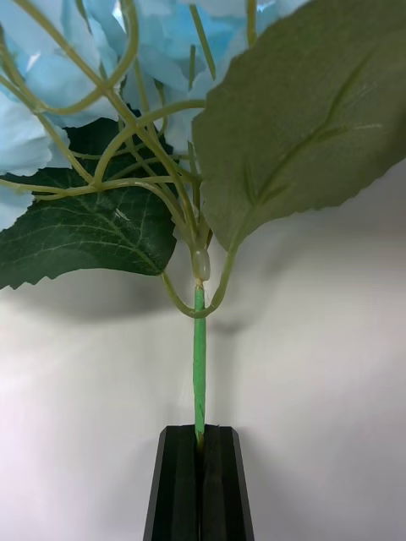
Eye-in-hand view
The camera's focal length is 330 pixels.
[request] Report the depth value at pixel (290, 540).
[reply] 10 cm
